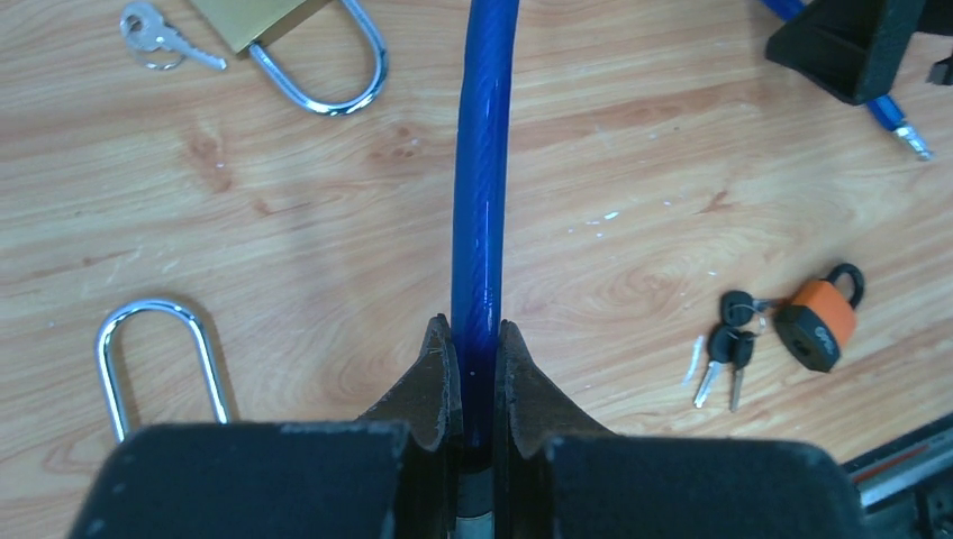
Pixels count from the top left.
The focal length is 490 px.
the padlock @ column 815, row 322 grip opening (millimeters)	43
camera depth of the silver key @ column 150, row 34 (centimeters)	21.1
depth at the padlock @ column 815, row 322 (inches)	11.7
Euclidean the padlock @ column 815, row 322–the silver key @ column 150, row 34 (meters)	0.386
